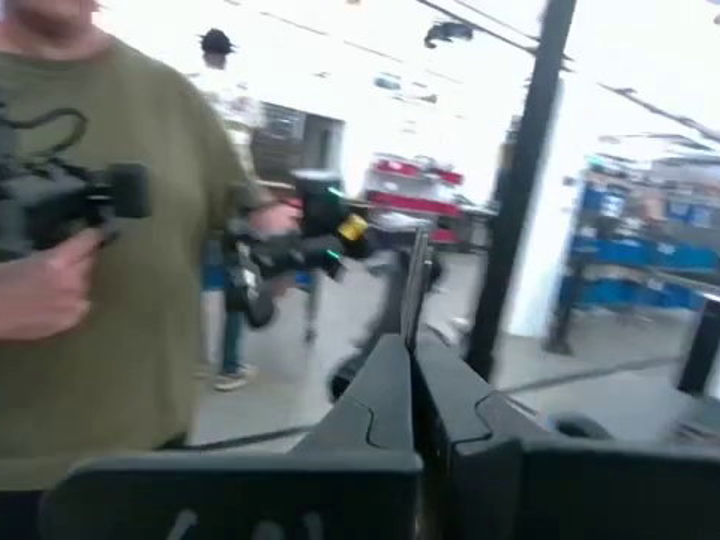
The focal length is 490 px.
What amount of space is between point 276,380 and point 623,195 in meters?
3.293

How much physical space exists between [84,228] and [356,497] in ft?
1.618

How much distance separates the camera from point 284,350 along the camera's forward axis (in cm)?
303.3

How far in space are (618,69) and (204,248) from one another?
423.1 centimetres

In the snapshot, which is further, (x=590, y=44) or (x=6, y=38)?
(x=590, y=44)

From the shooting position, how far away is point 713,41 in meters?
3.649

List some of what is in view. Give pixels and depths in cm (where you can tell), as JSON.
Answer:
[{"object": "fork", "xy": [417, 285]}, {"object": "person", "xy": [60, 270], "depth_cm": 41.4}]

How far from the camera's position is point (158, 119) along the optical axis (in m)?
0.560

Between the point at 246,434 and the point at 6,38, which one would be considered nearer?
the point at 6,38

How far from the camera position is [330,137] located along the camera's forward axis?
4067 mm

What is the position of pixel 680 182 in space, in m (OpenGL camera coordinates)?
(2.650, 0.726, -4.058)

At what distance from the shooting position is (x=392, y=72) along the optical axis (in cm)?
406.5

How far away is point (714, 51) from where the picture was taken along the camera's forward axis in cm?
367.7

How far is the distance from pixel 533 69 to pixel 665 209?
170.57 inches

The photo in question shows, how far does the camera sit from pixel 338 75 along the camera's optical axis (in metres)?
3.953

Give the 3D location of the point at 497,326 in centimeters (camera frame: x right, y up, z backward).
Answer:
(16.4, -6.7, -58.6)

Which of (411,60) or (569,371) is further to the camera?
(411,60)

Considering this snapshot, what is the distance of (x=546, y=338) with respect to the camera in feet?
13.237
